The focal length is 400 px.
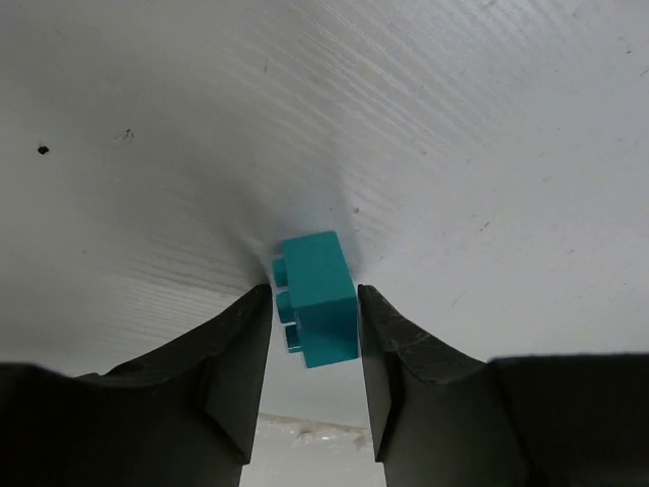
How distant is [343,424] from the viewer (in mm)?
231

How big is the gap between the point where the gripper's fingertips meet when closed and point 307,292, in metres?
0.03

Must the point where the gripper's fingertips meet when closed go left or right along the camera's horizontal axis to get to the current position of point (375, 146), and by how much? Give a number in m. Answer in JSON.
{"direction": "right", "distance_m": 0.020}

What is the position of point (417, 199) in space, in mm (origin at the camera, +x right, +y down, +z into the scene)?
(31, -17, 136)

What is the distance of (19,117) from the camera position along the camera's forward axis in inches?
3.76

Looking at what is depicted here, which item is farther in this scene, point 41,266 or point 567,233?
point 567,233

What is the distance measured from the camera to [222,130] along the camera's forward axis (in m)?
0.11

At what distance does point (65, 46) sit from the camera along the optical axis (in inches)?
3.47

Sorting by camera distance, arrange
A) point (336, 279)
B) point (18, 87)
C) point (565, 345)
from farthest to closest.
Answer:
point (565, 345), point (336, 279), point (18, 87)

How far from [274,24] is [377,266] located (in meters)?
0.09

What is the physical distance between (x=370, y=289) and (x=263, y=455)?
0.16m

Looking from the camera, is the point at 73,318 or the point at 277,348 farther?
the point at 277,348

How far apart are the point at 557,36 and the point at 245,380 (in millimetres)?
126

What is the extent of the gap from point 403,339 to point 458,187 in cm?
6.8

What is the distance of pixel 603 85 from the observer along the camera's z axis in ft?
0.40

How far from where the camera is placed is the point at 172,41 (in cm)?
9.2

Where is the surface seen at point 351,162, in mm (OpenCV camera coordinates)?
(7, -26, 122)

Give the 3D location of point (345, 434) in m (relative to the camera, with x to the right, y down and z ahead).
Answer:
(0.011, 0.112, 0.238)

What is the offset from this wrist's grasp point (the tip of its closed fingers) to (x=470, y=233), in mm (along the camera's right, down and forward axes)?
(60, -22, 2)

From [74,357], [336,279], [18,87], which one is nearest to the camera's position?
[18,87]

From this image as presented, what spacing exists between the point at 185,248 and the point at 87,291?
38 mm

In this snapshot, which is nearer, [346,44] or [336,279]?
[346,44]

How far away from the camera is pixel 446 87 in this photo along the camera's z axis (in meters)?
0.11

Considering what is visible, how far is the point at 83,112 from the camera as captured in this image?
97 mm

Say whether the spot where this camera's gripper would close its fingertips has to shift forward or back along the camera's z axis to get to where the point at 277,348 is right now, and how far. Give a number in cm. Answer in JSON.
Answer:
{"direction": "forward", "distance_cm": 2.5}

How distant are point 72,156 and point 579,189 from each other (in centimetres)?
16.8

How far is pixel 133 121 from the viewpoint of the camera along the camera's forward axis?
0.10 meters
